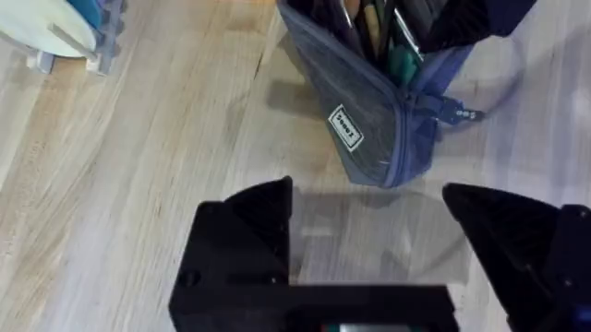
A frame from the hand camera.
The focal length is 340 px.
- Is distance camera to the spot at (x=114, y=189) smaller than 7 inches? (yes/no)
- no
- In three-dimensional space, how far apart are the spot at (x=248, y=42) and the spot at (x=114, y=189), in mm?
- 203 millimetres
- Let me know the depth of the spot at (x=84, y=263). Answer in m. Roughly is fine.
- 0.32 metres
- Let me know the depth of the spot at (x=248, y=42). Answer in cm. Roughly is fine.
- 35 centimetres
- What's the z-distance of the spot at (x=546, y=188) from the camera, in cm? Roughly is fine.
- 30 centimetres
